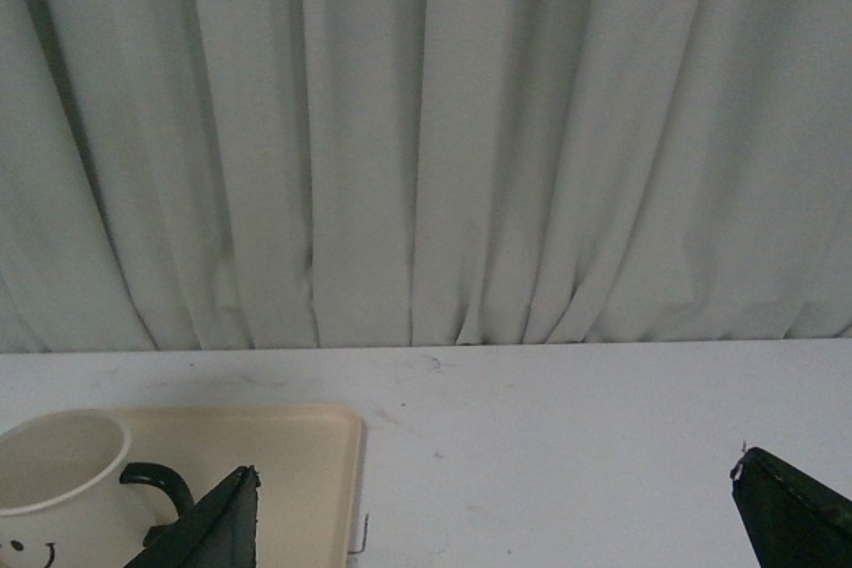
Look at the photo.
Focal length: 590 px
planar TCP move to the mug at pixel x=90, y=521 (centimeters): left by 21.0, down by 20.0
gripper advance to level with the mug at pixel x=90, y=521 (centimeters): 17.0
